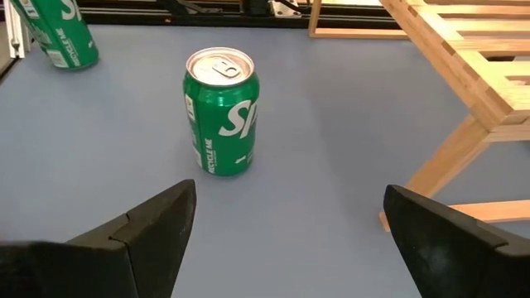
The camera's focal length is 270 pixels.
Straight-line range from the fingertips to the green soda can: 12.8 centimeters.
